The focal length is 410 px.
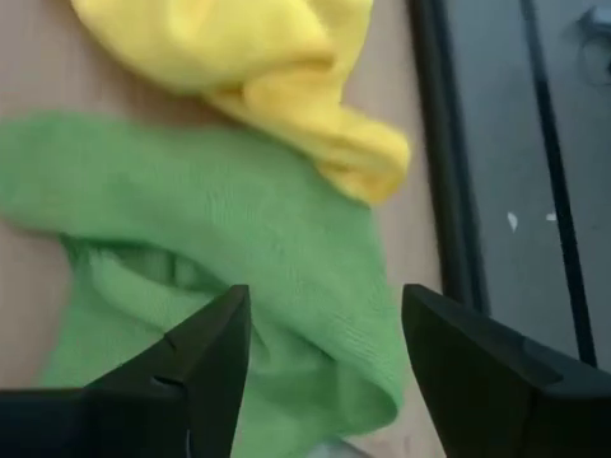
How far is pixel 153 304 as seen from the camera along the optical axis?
0.186m

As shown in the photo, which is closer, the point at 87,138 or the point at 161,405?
the point at 161,405

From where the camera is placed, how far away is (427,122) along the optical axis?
0.936 feet

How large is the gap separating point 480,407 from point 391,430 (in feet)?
0.658

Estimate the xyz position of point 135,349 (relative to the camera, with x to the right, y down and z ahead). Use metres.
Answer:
(-0.079, 0.056, 0.188)

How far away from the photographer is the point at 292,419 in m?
0.207

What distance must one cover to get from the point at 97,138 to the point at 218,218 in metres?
0.072

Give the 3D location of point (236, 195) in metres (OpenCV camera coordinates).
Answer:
(-0.033, -0.016, 0.193)

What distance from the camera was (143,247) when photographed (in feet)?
0.644

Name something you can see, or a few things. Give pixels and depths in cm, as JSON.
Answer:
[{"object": "green microfiber towel", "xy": [223, 229], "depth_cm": 18.7}, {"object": "yellow towel", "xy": [261, 64], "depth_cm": 17.8}]

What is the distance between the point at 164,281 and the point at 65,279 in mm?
53

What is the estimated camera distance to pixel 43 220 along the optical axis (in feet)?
0.615

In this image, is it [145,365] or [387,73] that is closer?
[145,365]

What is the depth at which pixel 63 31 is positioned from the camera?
0.719 feet

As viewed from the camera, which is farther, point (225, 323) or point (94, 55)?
point (94, 55)

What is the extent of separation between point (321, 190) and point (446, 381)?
0.458 feet

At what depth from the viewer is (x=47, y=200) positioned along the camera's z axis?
0.615ft

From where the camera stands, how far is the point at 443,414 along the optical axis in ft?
0.278
